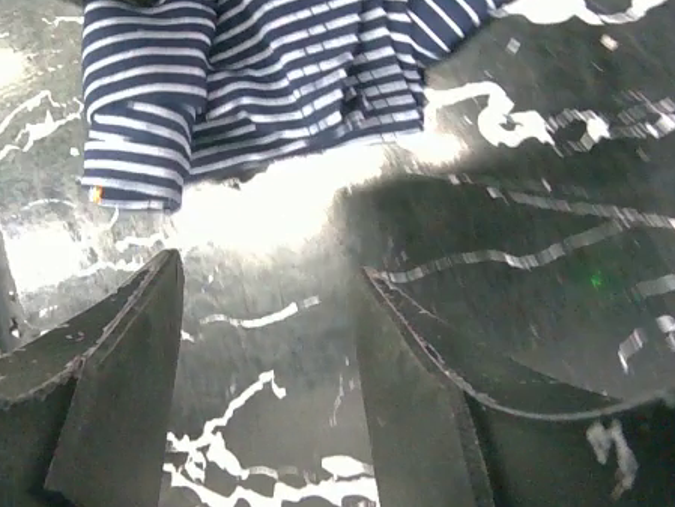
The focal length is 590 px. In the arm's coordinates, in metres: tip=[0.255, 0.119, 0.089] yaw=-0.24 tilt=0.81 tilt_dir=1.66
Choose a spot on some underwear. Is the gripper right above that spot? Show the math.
Underwear: pixel (277, 17)
Where the gripper would land: (334, 229)
Gap right in the image ≈ -0.015 m
Gap up in the image ≈ 0.077 m
Image right, in the arm's axes = (cos(yaw), sin(yaw)) = (cos(-0.24), sin(-0.24)) = (0.971, -0.238)
Image up, in the arm's axes = (-sin(yaw), cos(yaw)) = (0.238, 0.971)
Move = gap right × image right + gap up × image up = -0.015 × (0.971, -0.238) + 0.077 × (0.238, 0.971) = (0.004, 0.078) m
Goal = tip + move = (0.255, 0.119) + (0.004, 0.078) = (0.259, 0.197) m
Length of the move = √(0.004² + 0.078²) = 0.078 m
Lined up (within 0.02 m)? 0.078 ≥ 0.02, so no
